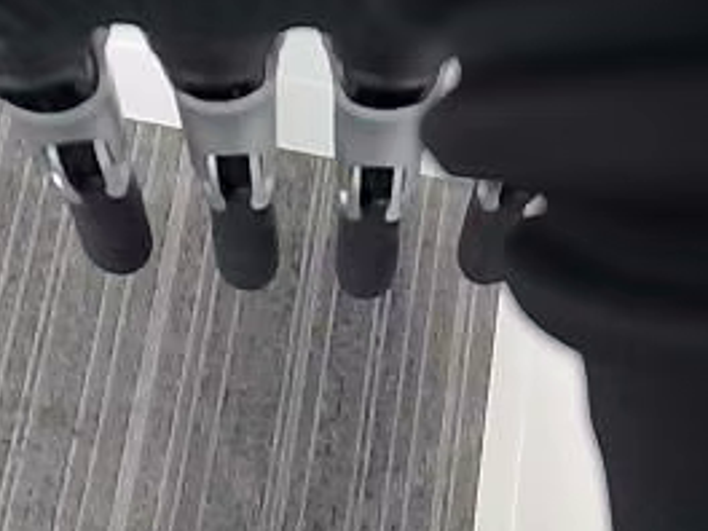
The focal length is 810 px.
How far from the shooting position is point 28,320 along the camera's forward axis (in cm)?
64.4

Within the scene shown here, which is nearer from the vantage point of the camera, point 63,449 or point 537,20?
point 537,20

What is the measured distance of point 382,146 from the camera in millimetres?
145

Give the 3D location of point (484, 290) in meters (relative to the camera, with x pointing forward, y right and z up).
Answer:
(0.684, 0.111, -0.022)

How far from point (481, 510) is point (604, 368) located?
0.576m

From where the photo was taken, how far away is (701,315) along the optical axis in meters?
0.065

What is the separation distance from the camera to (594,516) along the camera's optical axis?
1.544 feet

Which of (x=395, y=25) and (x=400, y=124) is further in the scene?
(x=400, y=124)

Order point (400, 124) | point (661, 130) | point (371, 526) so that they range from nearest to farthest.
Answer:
point (661, 130), point (400, 124), point (371, 526)

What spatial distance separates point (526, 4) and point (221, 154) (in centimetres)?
11.3

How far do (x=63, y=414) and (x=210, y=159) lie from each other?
0.509 m

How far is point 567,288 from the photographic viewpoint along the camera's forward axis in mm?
73

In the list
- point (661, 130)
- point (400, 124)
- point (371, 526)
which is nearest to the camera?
point (661, 130)

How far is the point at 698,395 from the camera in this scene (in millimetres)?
68

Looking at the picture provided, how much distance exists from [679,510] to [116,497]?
58.7 centimetres

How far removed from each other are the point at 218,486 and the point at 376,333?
0.177 metres

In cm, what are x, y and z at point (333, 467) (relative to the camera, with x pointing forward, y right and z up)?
(62.2, -1.4, -15.8)

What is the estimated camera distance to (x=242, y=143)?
165 millimetres

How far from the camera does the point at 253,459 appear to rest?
2.033 ft

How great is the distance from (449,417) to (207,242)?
244 millimetres

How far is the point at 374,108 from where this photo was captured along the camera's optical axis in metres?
0.138

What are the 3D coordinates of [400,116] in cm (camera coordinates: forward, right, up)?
(13.7, 0.8, 2.4)
